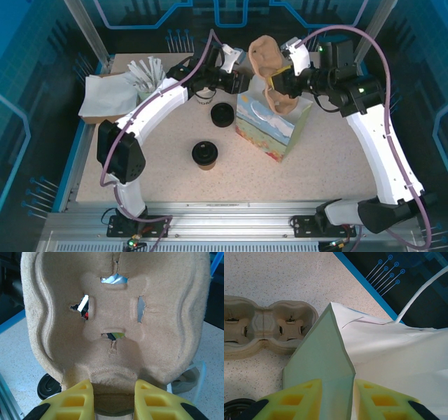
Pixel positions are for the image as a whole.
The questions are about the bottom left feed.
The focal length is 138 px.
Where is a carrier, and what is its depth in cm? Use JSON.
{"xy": [112, 304], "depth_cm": 11.1}
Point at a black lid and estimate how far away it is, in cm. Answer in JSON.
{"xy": [47, 386], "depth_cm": 38.1}
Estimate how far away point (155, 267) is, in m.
0.085
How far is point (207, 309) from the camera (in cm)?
51.5
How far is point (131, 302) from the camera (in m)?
0.109
